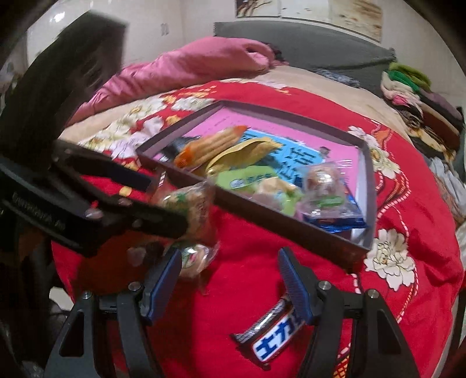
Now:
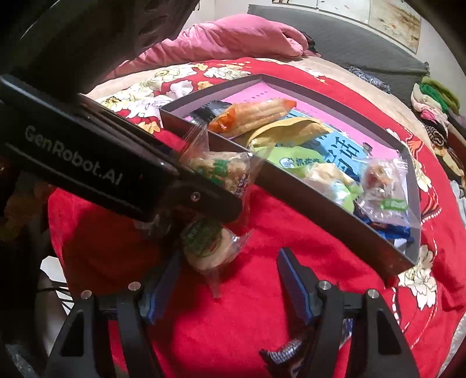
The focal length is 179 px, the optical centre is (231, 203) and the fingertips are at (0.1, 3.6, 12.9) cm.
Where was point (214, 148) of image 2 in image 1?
[177, 182]
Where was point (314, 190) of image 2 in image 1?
[256, 202]
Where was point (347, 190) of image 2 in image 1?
[288, 197]
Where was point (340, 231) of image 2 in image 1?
[289, 233]
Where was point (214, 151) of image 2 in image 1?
[176, 185]
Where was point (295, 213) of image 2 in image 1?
[249, 223]
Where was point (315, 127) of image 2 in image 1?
[264, 146]
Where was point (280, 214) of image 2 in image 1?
[237, 226]
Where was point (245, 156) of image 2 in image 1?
[199, 186]
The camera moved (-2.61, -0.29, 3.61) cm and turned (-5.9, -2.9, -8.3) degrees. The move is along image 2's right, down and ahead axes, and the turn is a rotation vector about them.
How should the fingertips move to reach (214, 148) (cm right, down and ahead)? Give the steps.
Match in image 1: (177, 182)
Lens distortion: too large to triangulate
Depth by eye ≈ 15.2 cm
Right of the camera = (x − centre x) × depth / focal length = (214 − 231) × 15.2 / 179 = -1.4 cm
Down from the camera = (y − centre y) × depth / focal length = (148 − 203) × 15.2 / 179 = -4.7 cm
Offset = (right, down, depth) − fingertips = (-1.4, -4.7, 15.2) − (0.1, 3.6, 12.9) = (-1.5, -8.3, 2.3) cm
Would the fingertips close on that exact spot? no
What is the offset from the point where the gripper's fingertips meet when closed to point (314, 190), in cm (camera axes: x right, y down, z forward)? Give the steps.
Match in image 1: (256, 202)
Lens distortion: too large to triangulate
Depth by eye ≈ 11.1 cm
Right of the camera ≈ 5.6 cm
Down from the camera ≈ -0.9 cm
Offset = (right, down, depth) − fingertips = (5.6, -0.9, 11.1) − (0.1, 3.6, 12.9) = (5.5, -4.5, -1.8) cm
Would the fingertips close on that exact spot? no
